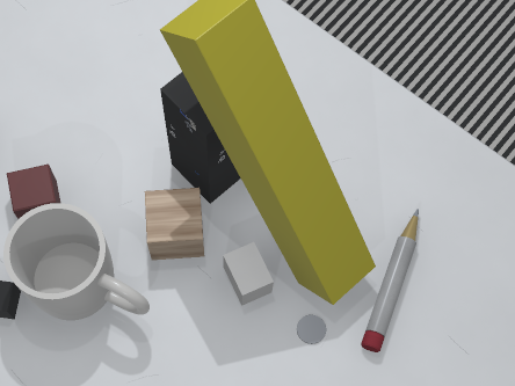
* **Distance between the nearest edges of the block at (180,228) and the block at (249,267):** 2 cm
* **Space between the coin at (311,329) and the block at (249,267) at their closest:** 3 cm
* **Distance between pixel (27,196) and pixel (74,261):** 6 cm
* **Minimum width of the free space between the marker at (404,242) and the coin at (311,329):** 3 cm
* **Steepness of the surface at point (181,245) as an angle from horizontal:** 88 degrees
